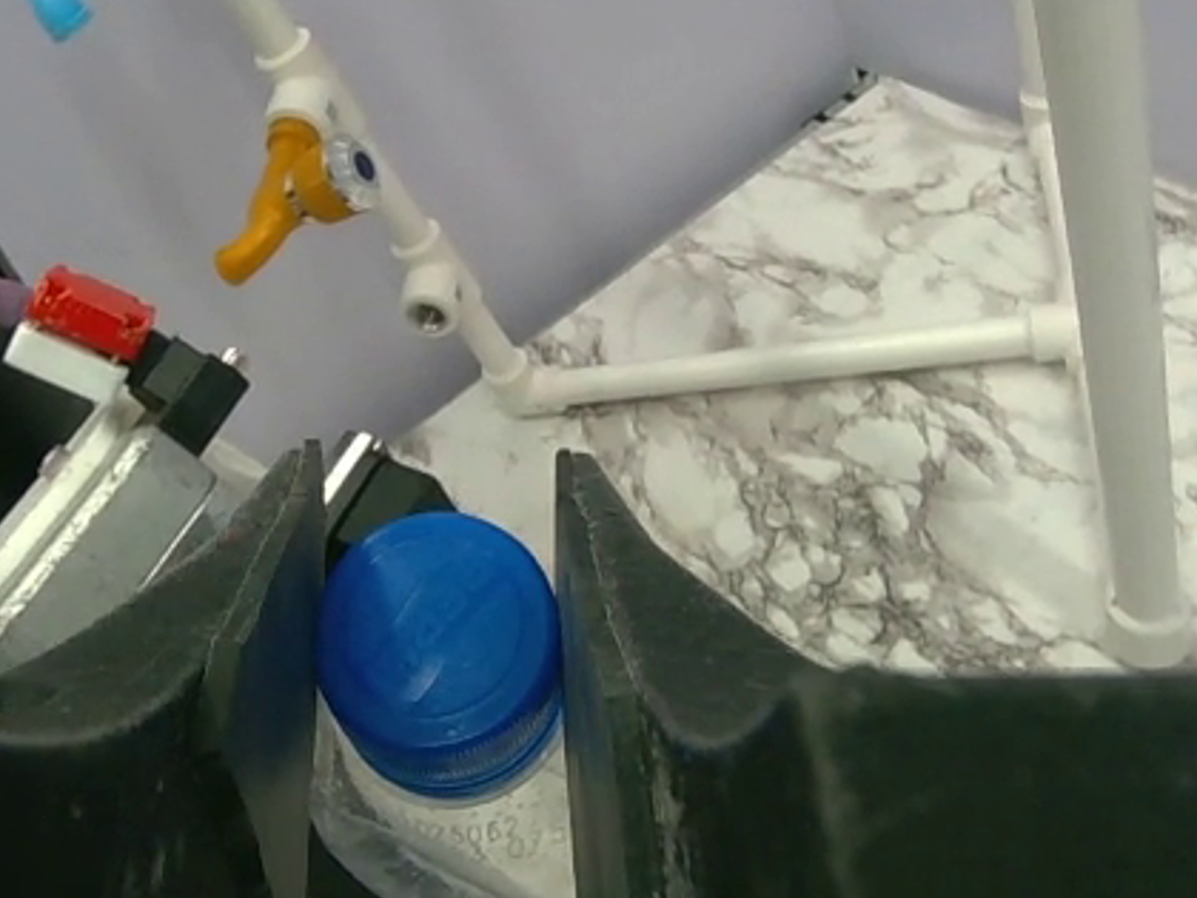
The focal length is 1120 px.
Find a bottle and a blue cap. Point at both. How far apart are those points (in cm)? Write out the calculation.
Bottle: pixel (411, 679), depth ~ 12.3 cm
Blue cap: pixel (437, 611), depth ~ 12.7 cm
Gap across the image ~ 0.7 cm
Depth gap = 12.7 - 12.3 = 0.4 cm
Distance = sqrt(gap across the image**2 + depth gap**2) = sqrt(0.7**2 + 0.4**2) = 0.8 cm
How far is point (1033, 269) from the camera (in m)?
0.707
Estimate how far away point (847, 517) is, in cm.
64.5
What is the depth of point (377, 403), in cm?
86.4
